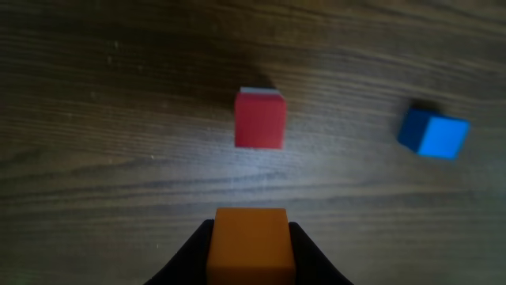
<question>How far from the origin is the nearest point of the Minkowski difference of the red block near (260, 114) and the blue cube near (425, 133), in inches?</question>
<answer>3.8 inches</answer>
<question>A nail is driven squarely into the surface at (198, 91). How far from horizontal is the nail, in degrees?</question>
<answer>90°</answer>
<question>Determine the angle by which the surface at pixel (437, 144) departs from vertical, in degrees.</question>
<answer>88°</answer>
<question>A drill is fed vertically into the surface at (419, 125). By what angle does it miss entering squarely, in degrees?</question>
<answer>89°</answer>
